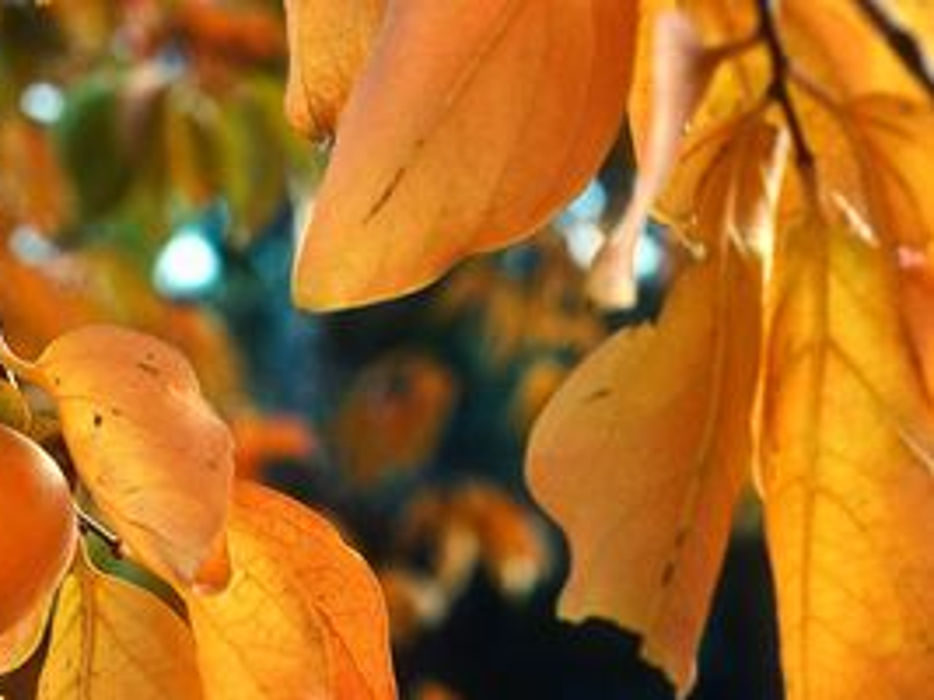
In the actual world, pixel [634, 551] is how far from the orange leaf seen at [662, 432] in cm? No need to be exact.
A straight line from pixel [634, 551] to the orange leaf seen at [662, 432] would be 3 centimetres long.
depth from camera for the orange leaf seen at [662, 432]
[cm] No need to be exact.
Relative to the camera, the orange leaf seen at [662, 432] sits at a depth of 92 centimetres.
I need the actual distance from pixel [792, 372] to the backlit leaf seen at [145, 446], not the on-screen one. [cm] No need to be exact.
The distance separating pixel [792, 372] and the backlit leaf seen at [145, 446] is roughly 18 centimetres.
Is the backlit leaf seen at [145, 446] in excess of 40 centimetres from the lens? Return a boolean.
True
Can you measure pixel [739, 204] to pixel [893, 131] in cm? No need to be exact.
Pixel [739, 204] and pixel [893, 131] sit about 5 centimetres from each other.
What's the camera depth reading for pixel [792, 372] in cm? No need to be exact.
Seen from the camera, pixel [792, 372] lies at a depth of 91 centimetres.
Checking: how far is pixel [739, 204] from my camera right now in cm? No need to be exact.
The camera depth at pixel [739, 204] is 91 centimetres.
